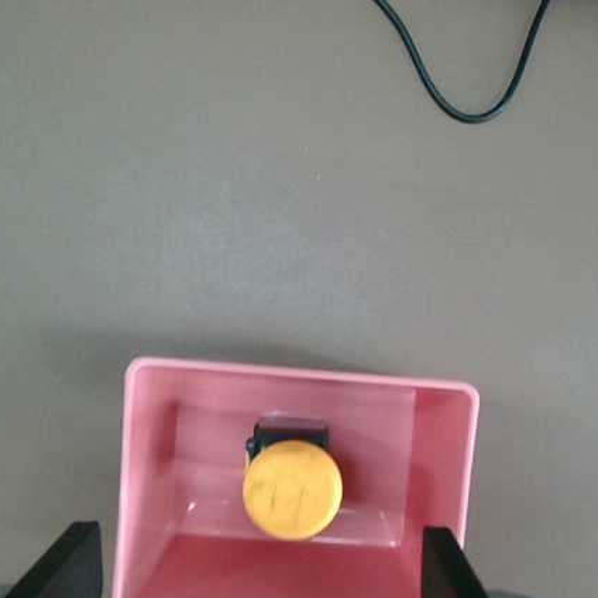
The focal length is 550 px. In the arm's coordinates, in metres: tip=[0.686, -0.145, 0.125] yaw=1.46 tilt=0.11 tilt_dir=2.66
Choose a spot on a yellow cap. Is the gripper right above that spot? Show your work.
Yellow cap: pixel (294, 483)
Going straight down, the gripper lands at: (269, 492)
Error right in the picture ≈ 0.010 m
Error up in the picture ≈ 0.003 m
Picture right, in the arm's axes = (cos(yaw), sin(yaw)) = (cos(1.46), sin(1.46)) = (0.111, 0.994)
Picture up, in the arm's axes = (-sin(yaw), cos(yaw)) = (-0.994, 0.111)
Move = error right * picture right + error up * picture up = 0.010 * (0.111, 0.994) + 0.003 * (-0.994, 0.111) = (-0.002, 0.010) m
Target = tip + move = (0.686, -0.145) + (-0.002, 0.010) = (0.684, -0.135) m
Length of the move = sqrt((-0.002)^2 + 0.010^2) = 0.010 m
Lined up (within 0.02 m)? 0.010 < 0.02, so yes
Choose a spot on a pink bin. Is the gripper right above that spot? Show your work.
Pink bin: pixel (193, 563)
Going straight down, the gripper lands at: (269, 492)
Error right in the picture ≈ -0.038 m
Error up in the picture ≈ -0.050 m
Picture right, in the arm's axes = (cos(yaw), sin(yaw)) = (cos(1.46), sin(1.46)) = (0.111, 0.994)
Picture up, in the arm's axes = (-sin(yaw), cos(yaw)) = (-0.994, 0.111)
Move = error right * picture right + error up * picture up = -0.038 * (0.111, 0.994) + (-0.050) * (-0.994, 0.111) = (0.045, -0.043) m
Target = tip + move = (0.686, -0.145) + (0.045, -0.043) = (0.731, -0.188) m
Length of the move = sqrt(0.045^2 + (-0.043)^2) = 0.062 m
Lined up (within 0.02 m)? 0.062 >= 0.02, so no
